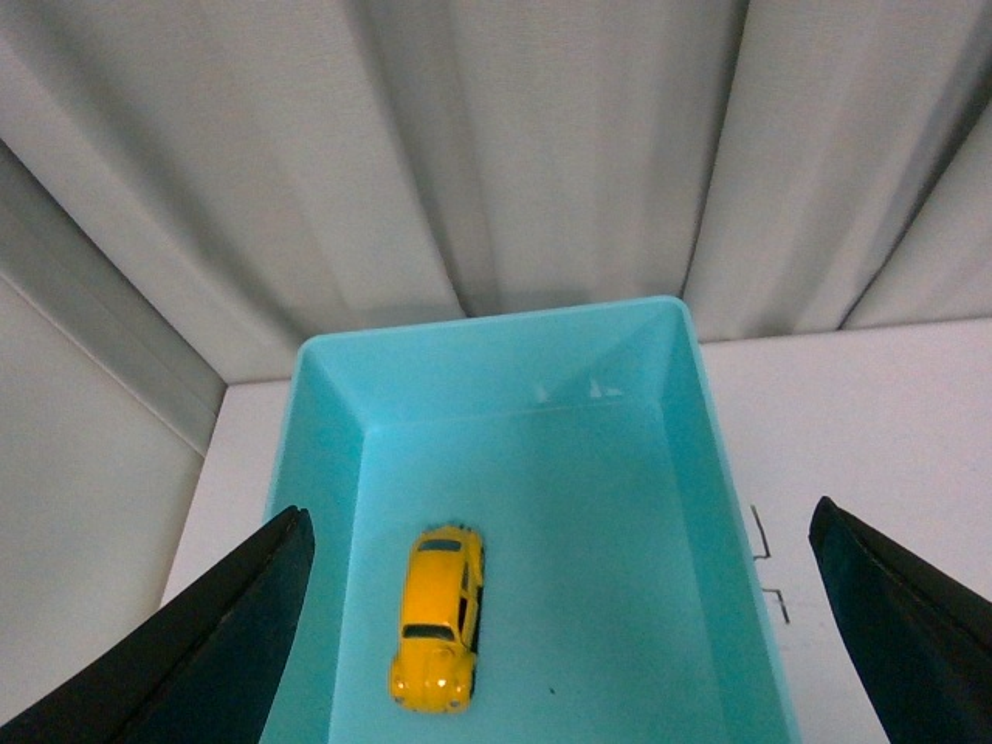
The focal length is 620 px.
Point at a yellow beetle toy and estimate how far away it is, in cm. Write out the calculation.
Pixel: (437, 619)
Opposite edges: (428, 712), (445, 525)
Size in the image = √((445 − 428)² + (712 − 525)²) = 188 px
True size ≈ 10.2 cm
Distance from the camera = focal length × true size ÷ size in the image = 620 × 10.2 ÷ 188 = 33.6 cm
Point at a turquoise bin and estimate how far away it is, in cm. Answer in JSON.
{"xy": [696, 403], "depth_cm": 34.4}
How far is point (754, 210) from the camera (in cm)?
34.4
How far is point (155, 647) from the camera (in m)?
0.068
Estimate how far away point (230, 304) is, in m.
0.395
